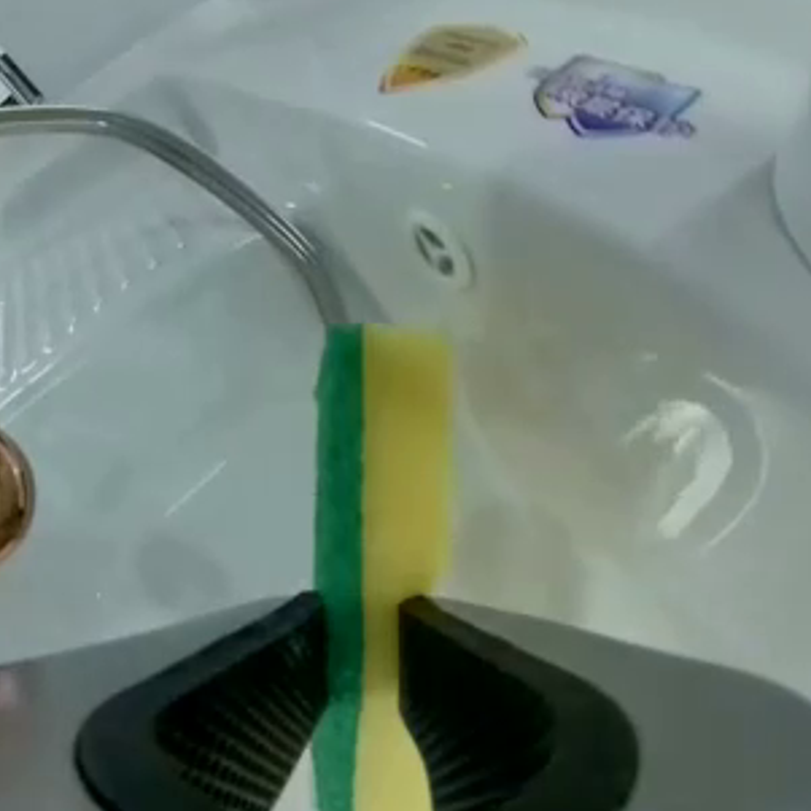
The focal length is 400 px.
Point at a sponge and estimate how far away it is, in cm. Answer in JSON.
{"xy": [378, 526], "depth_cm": 10.3}
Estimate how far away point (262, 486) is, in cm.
17.6
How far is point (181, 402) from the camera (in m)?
0.20
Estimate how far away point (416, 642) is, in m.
0.09
